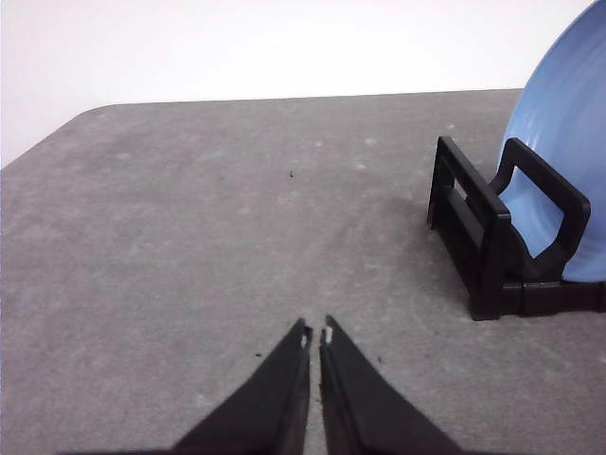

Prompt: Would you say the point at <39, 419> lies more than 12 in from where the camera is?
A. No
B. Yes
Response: A

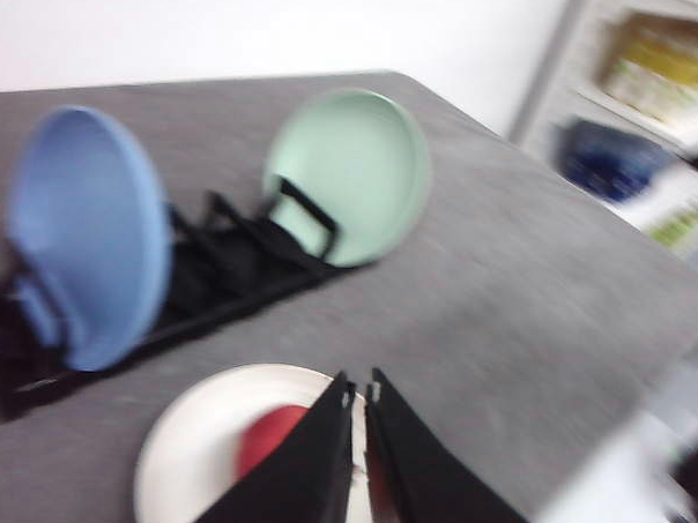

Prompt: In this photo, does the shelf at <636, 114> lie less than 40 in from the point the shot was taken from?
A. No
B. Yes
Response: A

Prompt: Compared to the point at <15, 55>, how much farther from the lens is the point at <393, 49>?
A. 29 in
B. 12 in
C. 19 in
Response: C

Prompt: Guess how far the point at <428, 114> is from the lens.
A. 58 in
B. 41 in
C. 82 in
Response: B

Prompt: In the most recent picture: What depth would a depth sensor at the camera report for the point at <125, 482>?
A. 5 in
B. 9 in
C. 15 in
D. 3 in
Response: C

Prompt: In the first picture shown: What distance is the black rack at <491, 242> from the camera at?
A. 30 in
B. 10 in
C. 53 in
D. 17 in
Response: B

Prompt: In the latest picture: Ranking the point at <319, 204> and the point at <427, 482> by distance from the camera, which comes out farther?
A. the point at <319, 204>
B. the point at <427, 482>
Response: A

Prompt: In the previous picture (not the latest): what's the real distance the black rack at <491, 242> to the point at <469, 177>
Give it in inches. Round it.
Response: 2 in.

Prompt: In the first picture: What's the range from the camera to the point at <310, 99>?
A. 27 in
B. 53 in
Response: A

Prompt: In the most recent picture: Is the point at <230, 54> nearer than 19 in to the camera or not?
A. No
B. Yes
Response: A

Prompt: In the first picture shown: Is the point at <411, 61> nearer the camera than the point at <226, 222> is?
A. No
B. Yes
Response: A

